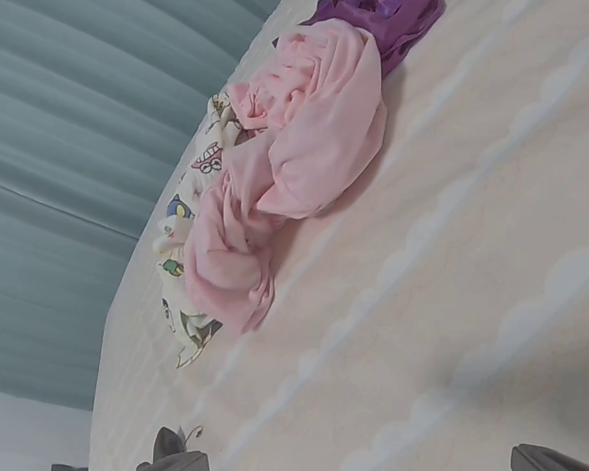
From the lens, the surface at <526, 401> is about 98 mm away.
The straight-line distance between the surface at <335, 302> and the surface at <162, 67> is 1504 mm.
Comparing how far the surface at <429, 434> and the surface at <162, 67> are from the camera, the farther is the surface at <162, 67>.
